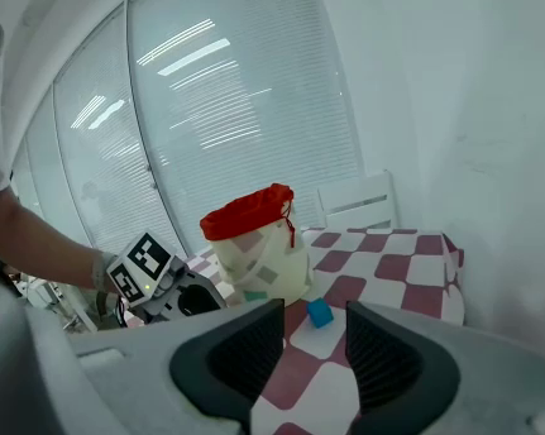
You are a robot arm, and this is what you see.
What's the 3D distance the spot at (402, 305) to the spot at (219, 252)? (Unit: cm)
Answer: 31.9
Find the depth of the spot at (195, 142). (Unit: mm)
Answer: 943
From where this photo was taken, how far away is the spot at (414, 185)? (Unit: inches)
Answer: 28.8
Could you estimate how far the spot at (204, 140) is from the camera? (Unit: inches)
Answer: 36.6
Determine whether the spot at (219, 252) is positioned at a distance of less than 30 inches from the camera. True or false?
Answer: true
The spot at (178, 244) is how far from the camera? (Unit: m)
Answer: 1.180
